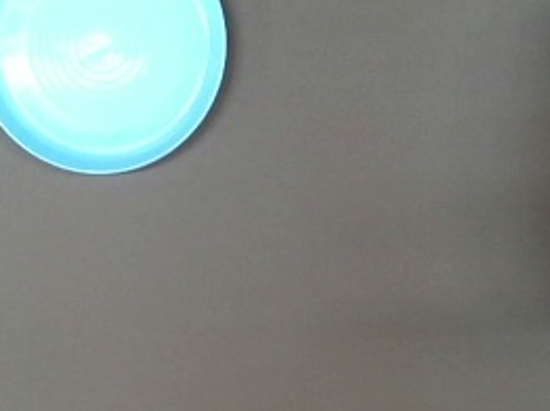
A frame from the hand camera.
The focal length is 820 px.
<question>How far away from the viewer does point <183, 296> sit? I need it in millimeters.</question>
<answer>around 619 millimeters</answer>
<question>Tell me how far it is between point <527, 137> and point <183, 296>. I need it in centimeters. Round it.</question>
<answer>around 28 centimeters</answer>
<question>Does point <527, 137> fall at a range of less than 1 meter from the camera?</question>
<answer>yep</answer>
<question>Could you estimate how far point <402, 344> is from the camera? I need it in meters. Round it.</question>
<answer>around 0.63 meters</answer>
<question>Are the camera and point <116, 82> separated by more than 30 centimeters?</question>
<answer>yep</answer>
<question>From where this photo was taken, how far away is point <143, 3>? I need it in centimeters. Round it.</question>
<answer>around 59 centimeters</answer>
